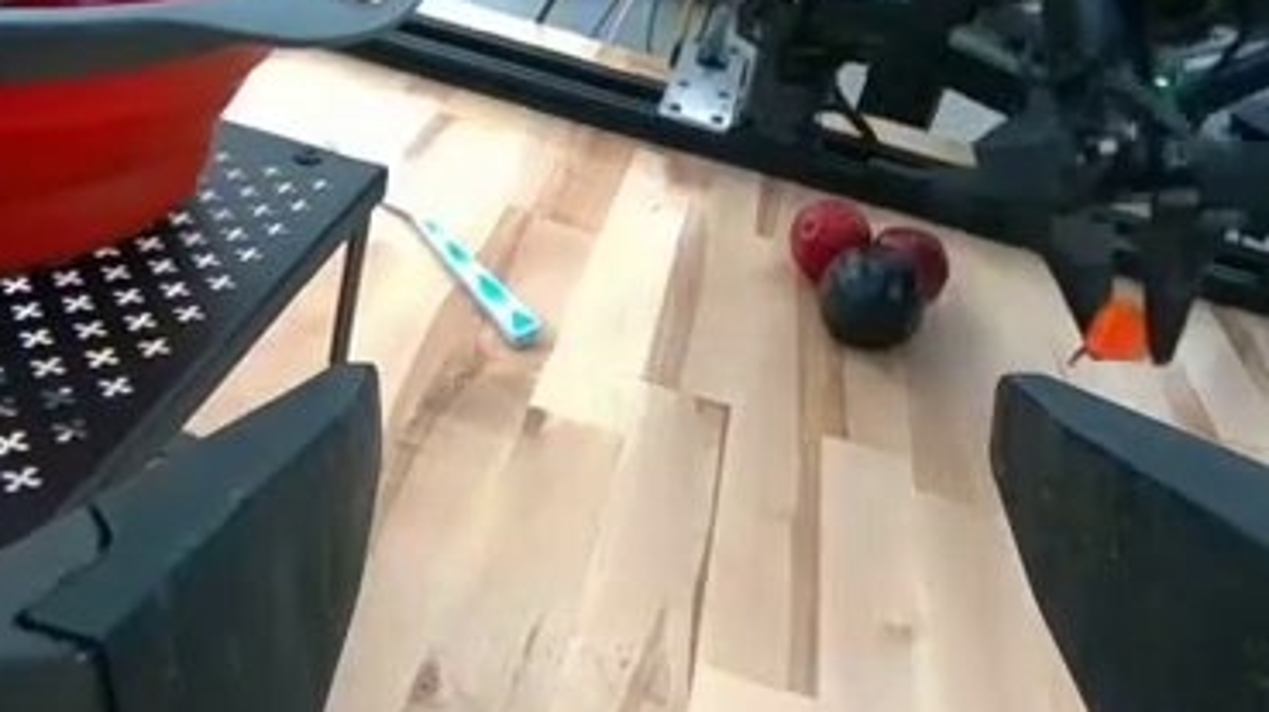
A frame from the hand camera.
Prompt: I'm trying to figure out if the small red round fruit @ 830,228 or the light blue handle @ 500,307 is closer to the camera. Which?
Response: the light blue handle

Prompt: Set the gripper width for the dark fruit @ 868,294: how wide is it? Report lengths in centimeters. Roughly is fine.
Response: roughly 4 centimeters

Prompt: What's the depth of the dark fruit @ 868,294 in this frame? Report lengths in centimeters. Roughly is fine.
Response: roughly 49 centimeters

